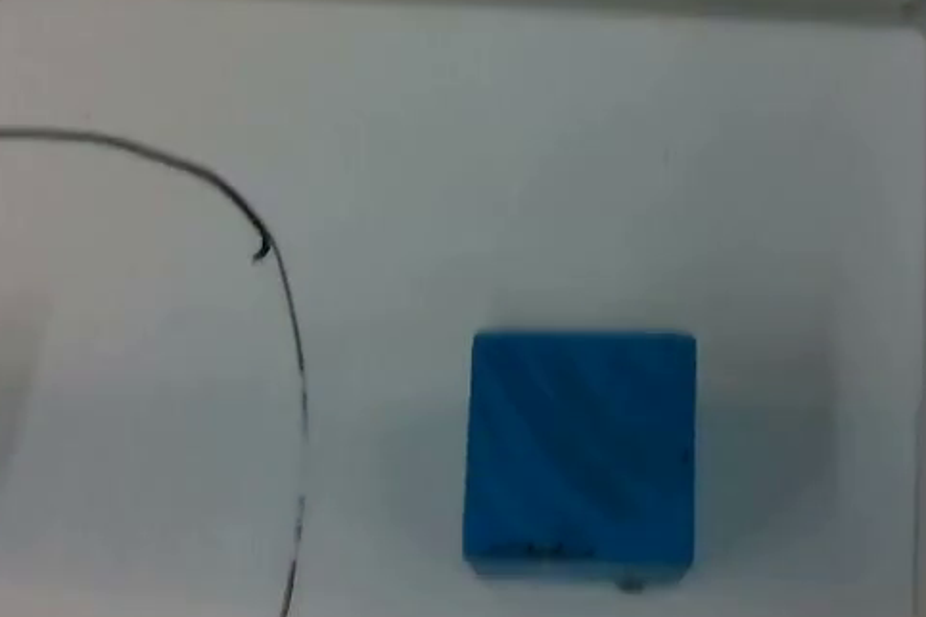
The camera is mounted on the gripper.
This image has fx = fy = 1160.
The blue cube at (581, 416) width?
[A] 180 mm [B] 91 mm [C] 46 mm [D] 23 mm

[C]

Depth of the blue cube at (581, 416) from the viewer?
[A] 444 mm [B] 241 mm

[B]

